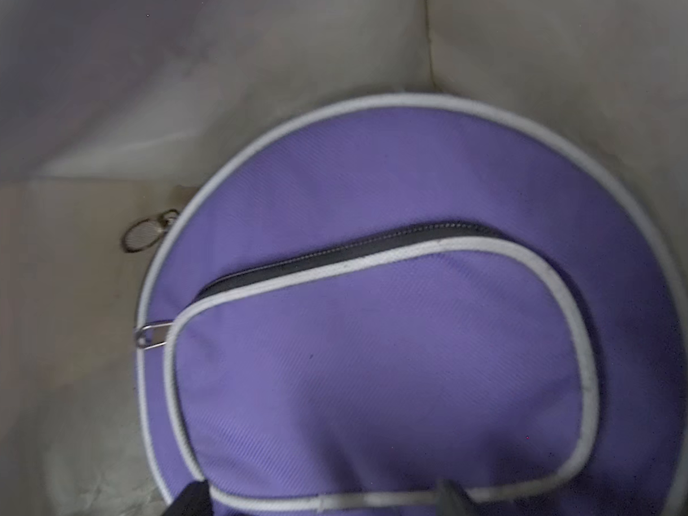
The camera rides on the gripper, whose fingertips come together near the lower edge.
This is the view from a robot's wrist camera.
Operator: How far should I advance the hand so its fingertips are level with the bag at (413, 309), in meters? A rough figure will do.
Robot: 0.05 meters
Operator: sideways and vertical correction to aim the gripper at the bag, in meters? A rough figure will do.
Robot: 0.03 meters right, 0.02 meters up
